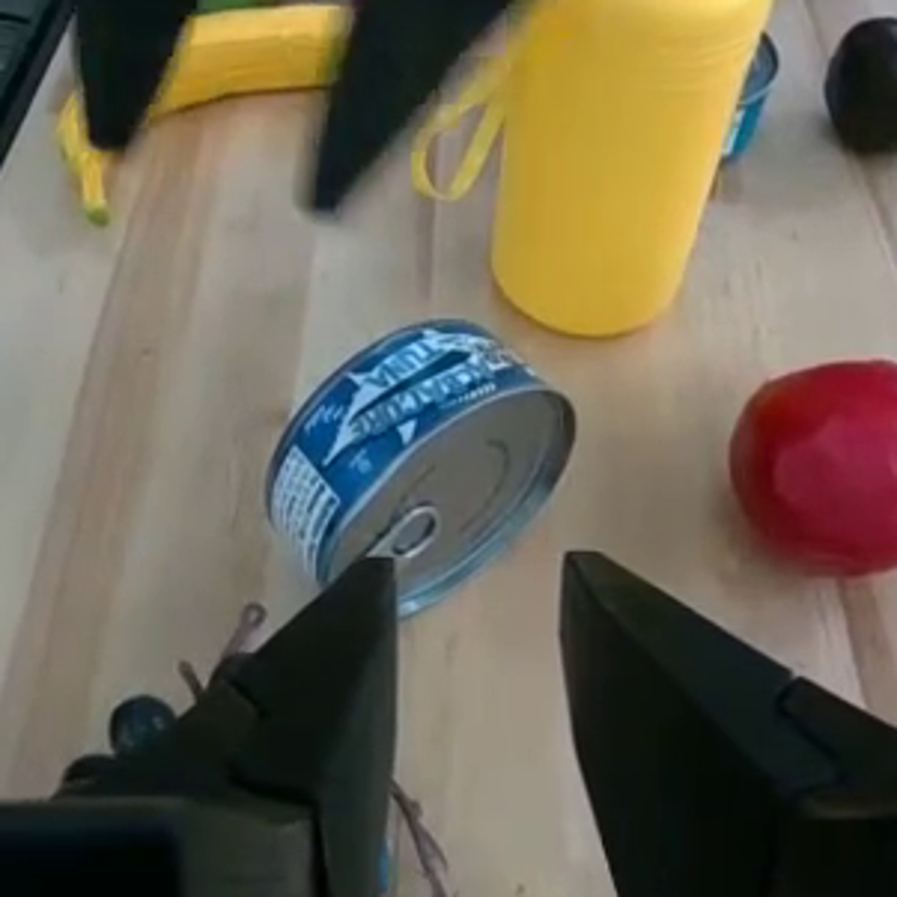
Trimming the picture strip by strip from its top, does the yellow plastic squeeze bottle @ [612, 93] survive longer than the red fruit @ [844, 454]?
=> No.
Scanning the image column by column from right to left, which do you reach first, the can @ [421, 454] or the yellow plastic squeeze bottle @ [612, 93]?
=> The yellow plastic squeeze bottle.
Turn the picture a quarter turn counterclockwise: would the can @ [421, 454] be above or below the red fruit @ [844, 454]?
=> Below.
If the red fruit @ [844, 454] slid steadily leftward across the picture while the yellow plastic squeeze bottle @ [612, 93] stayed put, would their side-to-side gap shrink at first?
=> Yes.
